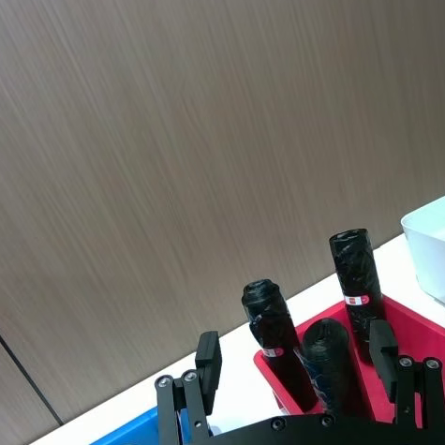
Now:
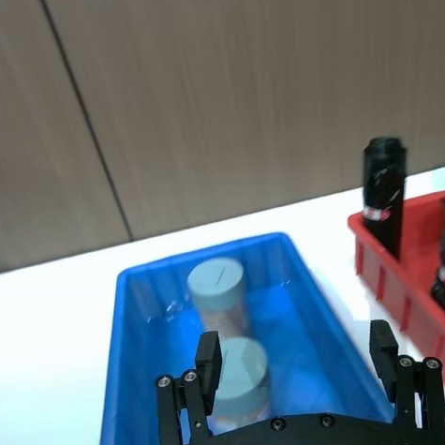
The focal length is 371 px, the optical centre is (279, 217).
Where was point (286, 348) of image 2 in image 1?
out of view
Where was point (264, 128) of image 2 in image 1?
[172, 276]
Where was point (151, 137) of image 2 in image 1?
[59, 317]
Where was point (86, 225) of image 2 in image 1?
[4, 425]
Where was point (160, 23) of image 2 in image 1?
[45, 218]
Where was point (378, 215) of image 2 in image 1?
[273, 353]
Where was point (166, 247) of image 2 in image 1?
[96, 423]
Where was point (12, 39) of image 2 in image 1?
out of view
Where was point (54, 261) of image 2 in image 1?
out of view
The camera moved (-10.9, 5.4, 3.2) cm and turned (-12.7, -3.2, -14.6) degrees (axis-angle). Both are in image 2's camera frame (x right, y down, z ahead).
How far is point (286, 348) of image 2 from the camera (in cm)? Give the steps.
Same point in image 1: out of view, so can't triangulate
Depth ≈ 35.5 cm
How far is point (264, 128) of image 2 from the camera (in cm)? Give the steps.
Same point in image 1: (172, 276)
Lens distortion: small
Without the rotation = (172, 276) rotated by (12.7, 3.2, 14.6) degrees = (193, 168)
Parallax in x = 193 − 264 = -71 px
Pixels from centre = 193 − 279 = -86 px
Depth = (focal length × move right − pixels from centre × move ahead) / parallax = (371 × (-10.9) − (-86) × 3.2) / (-71) = (-4043.9 − (-275.2)) / (-71) = -3768.7 / (-71) = 53.1 cm
